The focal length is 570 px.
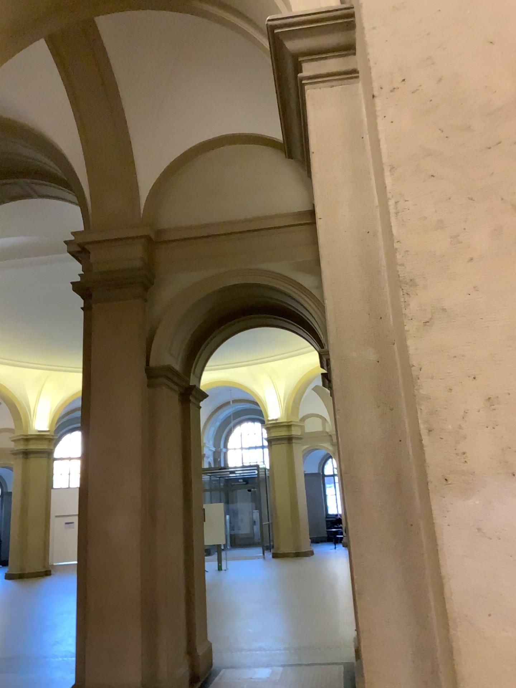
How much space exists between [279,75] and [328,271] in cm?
74

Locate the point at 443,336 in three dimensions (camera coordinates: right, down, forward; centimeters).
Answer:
(45, 0, 137)

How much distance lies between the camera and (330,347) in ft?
5.33

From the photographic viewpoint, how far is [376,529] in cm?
146

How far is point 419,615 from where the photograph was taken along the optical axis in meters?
1.33

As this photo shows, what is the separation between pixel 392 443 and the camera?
1498 mm

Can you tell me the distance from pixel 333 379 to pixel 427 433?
0.33m

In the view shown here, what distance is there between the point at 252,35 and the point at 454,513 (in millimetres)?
1623

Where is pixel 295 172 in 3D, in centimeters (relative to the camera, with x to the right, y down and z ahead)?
(14, -61, 213)

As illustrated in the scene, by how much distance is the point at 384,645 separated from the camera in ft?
4.61

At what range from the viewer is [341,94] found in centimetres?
180

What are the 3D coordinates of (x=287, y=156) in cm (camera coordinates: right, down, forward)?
(11, -67, 212)

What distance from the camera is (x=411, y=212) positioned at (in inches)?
58.0

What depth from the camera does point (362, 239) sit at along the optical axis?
166 cm

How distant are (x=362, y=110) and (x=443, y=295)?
0.69 metres

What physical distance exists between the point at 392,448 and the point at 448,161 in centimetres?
76

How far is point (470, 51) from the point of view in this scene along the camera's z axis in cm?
157

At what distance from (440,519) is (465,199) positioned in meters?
0.78
